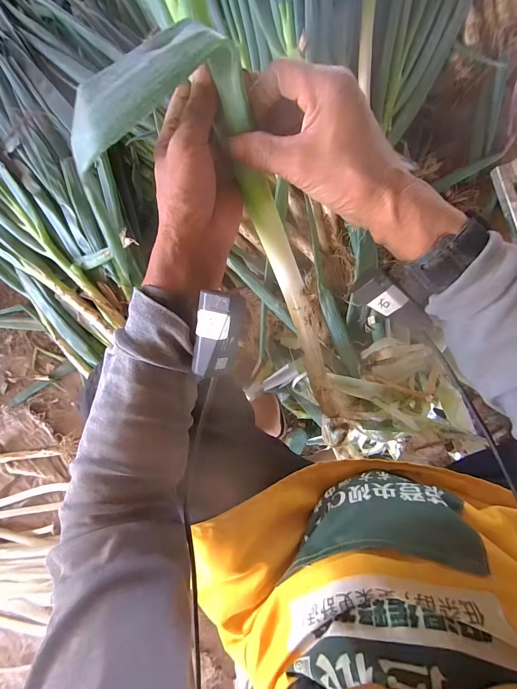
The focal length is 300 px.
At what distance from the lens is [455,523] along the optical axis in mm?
312

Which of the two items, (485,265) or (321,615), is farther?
(321,615)

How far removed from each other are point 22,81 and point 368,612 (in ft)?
3.56

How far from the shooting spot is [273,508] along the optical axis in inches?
14.27

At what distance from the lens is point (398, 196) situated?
0.21 metres

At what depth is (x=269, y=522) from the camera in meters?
0.36

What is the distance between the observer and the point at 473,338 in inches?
9.51

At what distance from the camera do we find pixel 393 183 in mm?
209

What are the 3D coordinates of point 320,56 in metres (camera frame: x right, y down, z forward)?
(0.124, -0.578, 0.610)

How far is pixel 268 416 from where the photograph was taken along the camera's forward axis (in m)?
0.66

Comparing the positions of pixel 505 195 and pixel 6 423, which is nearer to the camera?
pixel 505 195

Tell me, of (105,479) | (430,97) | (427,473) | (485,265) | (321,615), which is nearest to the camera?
(485,265)

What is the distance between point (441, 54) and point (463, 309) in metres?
0.83

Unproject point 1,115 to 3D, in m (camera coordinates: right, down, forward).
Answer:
(-0.556, -0.496, 0.655)

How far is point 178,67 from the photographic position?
0.682 feet

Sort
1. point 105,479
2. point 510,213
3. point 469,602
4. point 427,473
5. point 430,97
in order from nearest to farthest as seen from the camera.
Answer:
point 105,479
point 469,602
point 427,473
point 510,213
point 430,97

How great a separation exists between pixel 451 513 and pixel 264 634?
245 millimetres

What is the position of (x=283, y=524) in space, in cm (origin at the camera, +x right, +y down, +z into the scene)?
(3.1, 21.8, 36.6)

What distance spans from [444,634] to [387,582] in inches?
2.15

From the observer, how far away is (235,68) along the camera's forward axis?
8.34 inches

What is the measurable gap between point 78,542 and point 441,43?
3.584 feet

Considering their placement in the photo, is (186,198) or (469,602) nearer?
(186,198)

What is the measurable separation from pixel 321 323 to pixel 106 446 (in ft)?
1.65
